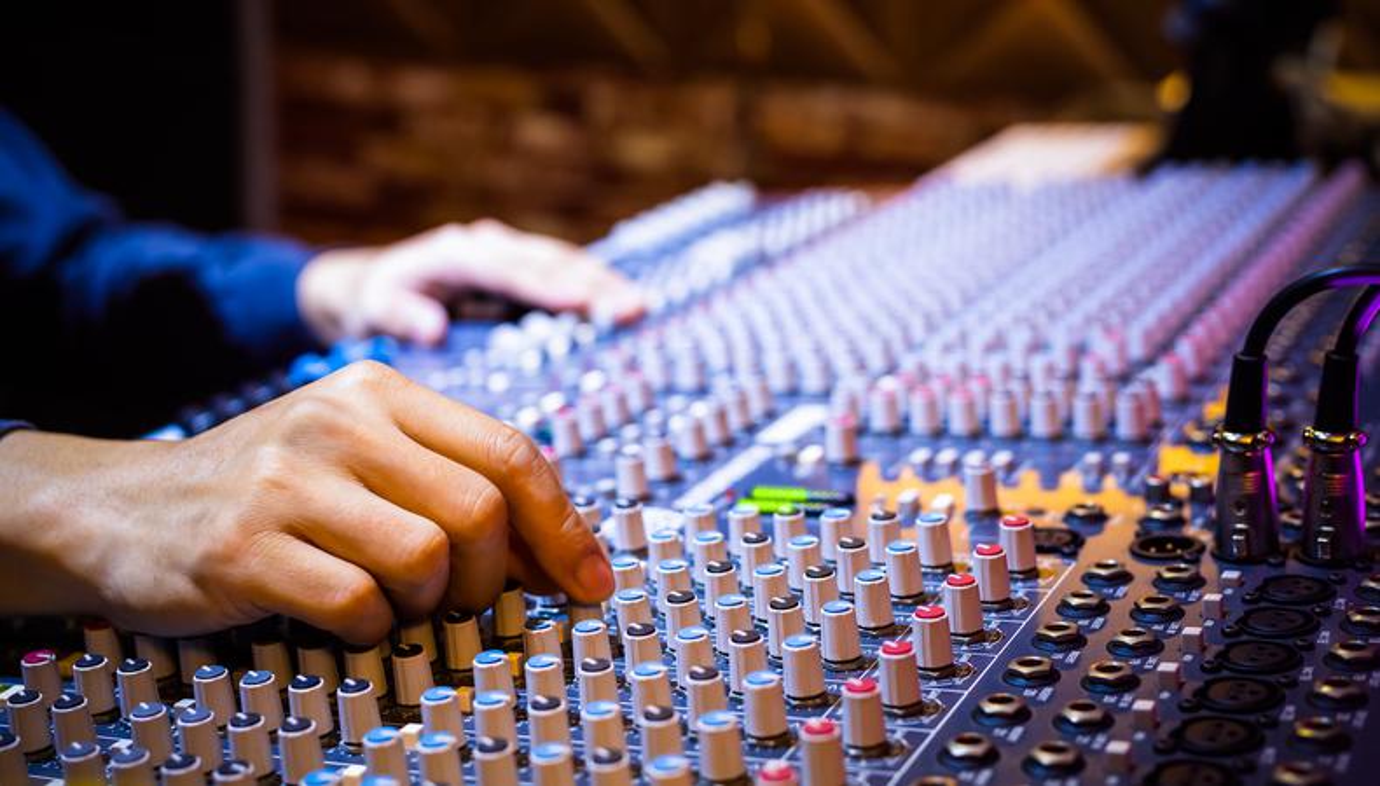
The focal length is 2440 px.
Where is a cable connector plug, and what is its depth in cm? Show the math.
Location: (1246, 496)
Opposite edges: (1244, 434), (1248, 561)
Span in pixels = √((1248 - 1244)² + (561 - 434)²) = 127 px
Actual span ≈ 4.2 cm
Distance = focal length × actual span / span in pixels = 2440 × 4.2 / 127 = 80.7 cm
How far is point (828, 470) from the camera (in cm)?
93.3
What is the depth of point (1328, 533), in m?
0.790
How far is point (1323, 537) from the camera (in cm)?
79.0
